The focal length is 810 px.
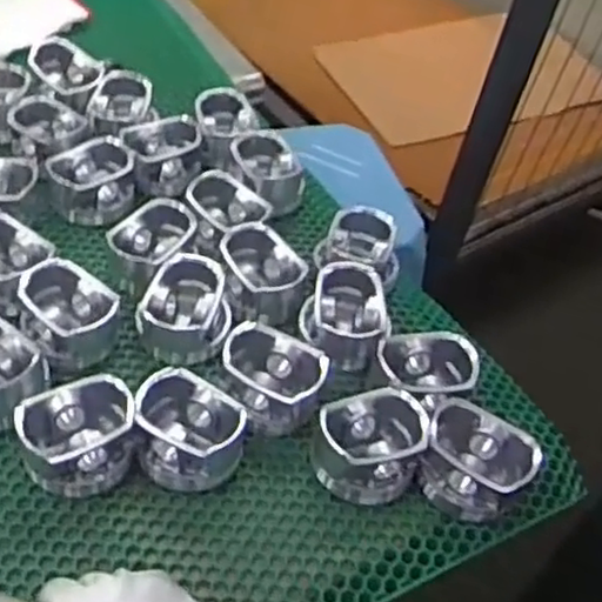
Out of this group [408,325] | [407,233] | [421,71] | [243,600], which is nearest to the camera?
[243,600]

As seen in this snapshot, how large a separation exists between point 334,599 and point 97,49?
2.268ft

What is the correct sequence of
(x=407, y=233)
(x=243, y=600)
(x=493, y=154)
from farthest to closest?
(x=493, y=154) → (x=407, y=233) → (x=243, y=600)

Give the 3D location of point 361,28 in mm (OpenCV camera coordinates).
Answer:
(147, -664, 1990)

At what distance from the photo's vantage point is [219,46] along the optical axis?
1154 millimetres

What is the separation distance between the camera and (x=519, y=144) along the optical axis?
4.508 feet

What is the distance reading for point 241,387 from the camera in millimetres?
598

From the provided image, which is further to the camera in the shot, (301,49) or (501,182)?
(301,49)

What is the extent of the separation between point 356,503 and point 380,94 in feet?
4.241

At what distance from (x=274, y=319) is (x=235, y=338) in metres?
0.079

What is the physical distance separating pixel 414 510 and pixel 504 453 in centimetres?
7.8

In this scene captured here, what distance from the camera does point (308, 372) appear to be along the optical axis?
0.598 metres

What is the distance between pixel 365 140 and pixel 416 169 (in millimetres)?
424

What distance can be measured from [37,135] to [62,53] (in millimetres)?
141

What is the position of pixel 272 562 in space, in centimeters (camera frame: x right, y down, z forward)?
(-1.9, 17.4, 53.2)

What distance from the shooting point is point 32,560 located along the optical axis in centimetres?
50.7

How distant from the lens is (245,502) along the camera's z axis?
55.9 centimetres

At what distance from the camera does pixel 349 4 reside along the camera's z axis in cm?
201.6

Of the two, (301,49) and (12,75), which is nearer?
(12,75)

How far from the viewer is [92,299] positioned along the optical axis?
0.623 m

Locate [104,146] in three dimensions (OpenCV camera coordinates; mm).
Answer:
(-182, -143, 744)

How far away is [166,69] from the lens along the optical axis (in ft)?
3.078

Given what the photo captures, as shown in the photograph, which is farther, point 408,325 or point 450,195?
point 450,195
